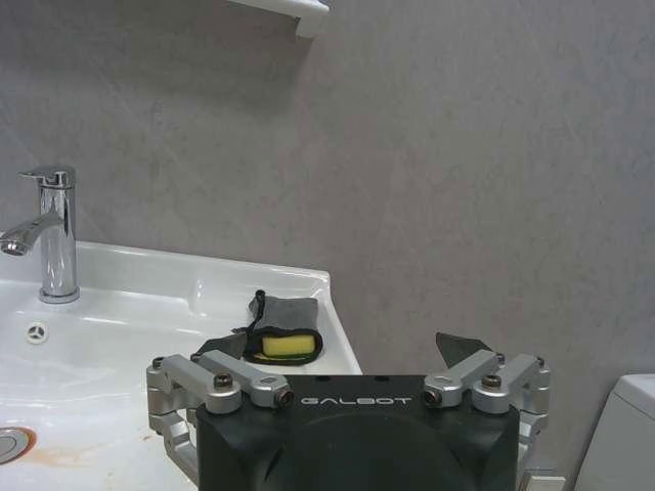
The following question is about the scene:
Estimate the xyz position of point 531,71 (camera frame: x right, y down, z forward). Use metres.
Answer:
(0.359, -0.304, 0.672)

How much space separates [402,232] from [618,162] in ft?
1.437

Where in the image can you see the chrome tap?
[51, 236]

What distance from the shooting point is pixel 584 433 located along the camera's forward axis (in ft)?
2.953

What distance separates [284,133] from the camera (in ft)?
2.088

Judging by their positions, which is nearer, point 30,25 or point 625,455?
point 30,25

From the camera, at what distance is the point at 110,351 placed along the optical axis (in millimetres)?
547

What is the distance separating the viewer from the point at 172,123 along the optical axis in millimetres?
607

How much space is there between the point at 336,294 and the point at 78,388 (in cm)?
41.7

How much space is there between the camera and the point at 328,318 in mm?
585

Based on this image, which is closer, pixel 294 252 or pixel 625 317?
pixel 294 252

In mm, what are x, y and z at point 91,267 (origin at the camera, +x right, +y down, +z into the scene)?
(-358, 29, 617)

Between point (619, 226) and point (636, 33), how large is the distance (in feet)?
1.136

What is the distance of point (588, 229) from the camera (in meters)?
0.770

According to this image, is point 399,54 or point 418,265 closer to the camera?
point 399,54

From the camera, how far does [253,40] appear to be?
59.4 cm

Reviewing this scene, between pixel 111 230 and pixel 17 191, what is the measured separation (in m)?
0.141

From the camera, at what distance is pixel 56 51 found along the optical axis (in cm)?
55.9
